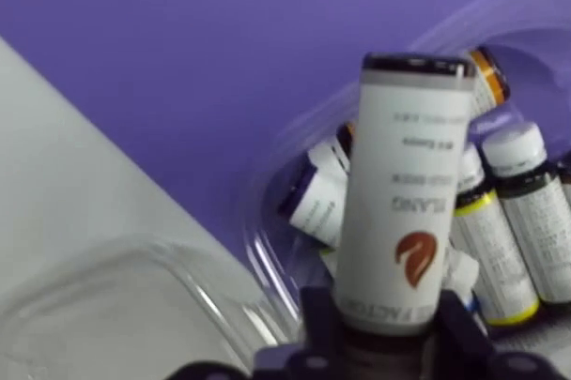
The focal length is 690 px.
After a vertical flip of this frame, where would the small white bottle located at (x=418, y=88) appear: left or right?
Right
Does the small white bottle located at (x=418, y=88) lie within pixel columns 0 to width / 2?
No
